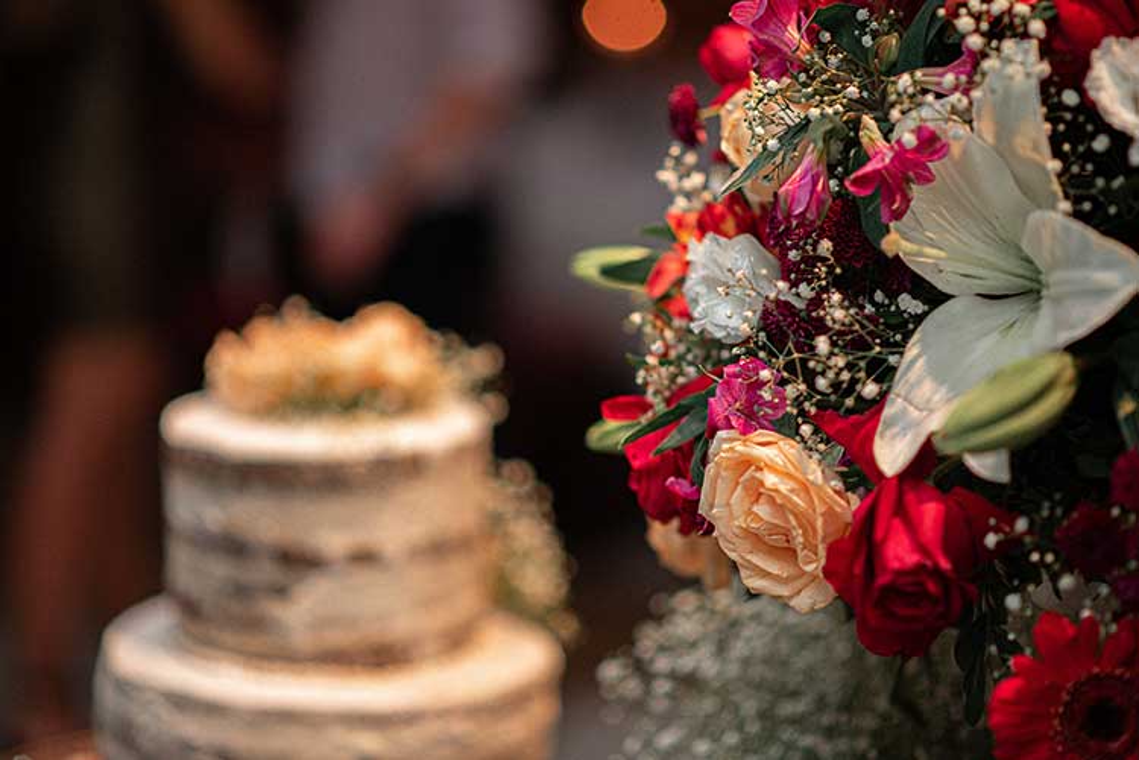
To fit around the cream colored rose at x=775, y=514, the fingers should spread 5 cm.
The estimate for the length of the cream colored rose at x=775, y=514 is 7 cm.
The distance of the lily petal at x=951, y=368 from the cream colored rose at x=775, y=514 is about 8 cm.
